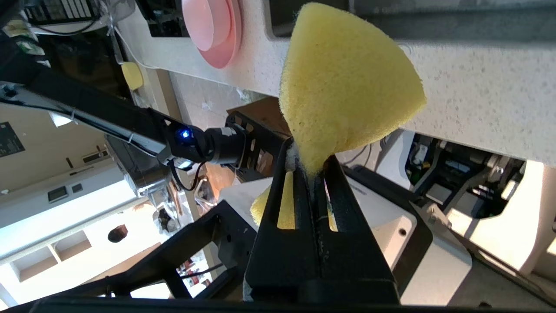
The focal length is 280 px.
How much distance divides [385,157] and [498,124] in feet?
2.966

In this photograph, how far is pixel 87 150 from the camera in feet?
10.201

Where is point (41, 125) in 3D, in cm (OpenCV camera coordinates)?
(-233.3, -30.4, 274.4)

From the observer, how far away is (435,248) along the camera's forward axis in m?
0.380

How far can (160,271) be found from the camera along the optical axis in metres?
0.304

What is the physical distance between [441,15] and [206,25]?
41.5 centimetres

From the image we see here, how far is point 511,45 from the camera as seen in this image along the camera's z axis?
24.5 cm

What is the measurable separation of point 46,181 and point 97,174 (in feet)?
1.546

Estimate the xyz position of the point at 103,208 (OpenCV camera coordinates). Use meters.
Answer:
(-1.948, 0.576, 3.099)

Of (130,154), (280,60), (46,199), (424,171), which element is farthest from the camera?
(46,199)

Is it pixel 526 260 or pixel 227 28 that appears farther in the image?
pixel 526 260

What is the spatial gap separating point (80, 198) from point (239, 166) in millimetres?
2961

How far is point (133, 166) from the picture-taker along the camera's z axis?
1258 millimetres

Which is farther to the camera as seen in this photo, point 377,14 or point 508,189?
point 508,189

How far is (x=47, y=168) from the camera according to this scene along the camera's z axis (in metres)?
2.920

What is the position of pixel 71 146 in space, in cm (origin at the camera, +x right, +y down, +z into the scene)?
(-221.9, -10.4, 299.5)

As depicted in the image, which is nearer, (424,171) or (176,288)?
(176,288)

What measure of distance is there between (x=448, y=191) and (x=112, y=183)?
3202 millimetres

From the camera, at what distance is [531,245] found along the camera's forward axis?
33.94 inches

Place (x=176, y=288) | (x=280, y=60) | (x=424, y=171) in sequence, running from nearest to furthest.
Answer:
(x=176, y=288) < (x=280, y=60) < (x=424, y=171)

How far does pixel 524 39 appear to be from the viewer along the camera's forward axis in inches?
9.78

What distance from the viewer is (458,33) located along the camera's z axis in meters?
0.307

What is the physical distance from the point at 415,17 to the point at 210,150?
18.28 inches
